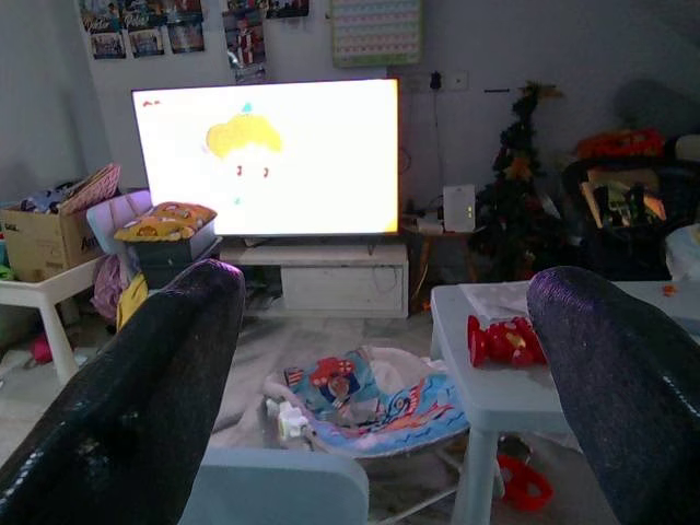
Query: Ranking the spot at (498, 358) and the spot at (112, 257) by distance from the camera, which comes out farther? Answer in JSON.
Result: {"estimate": "spot at (112, 257)"}
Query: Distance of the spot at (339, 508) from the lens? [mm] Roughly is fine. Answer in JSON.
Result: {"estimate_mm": 419}
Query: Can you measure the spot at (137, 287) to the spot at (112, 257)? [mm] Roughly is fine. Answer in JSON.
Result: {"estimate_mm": 165}
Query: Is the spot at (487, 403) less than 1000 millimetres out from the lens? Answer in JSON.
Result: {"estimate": true}
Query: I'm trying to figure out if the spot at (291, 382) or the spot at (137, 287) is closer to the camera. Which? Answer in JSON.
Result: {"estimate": "spot at (291, 382)"}
